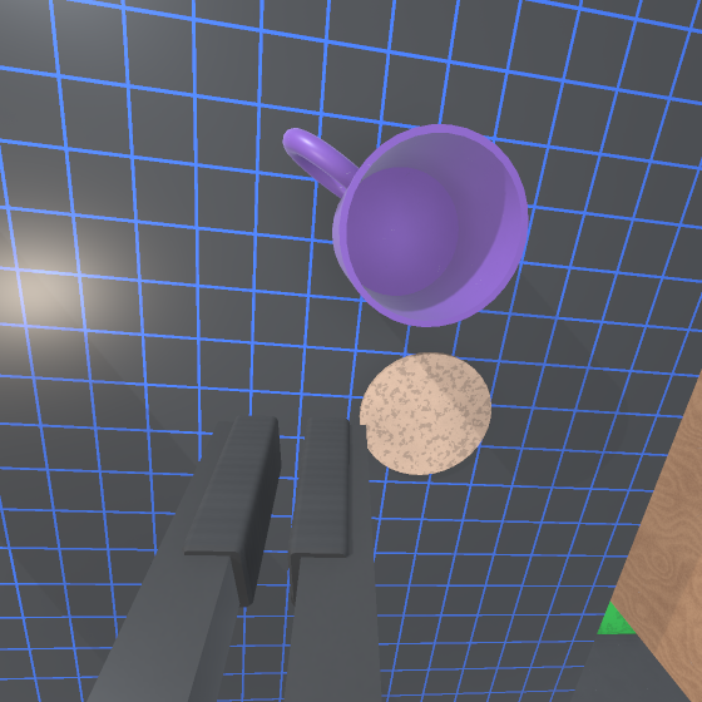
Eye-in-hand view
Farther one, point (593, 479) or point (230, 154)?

point (593, 479)

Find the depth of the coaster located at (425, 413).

roughly 0.268 metres

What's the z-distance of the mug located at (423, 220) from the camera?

roughly 0.229 metres

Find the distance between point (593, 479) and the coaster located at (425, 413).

roughly 0.161 metres

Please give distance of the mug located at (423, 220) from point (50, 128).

roughly 0.214 metres

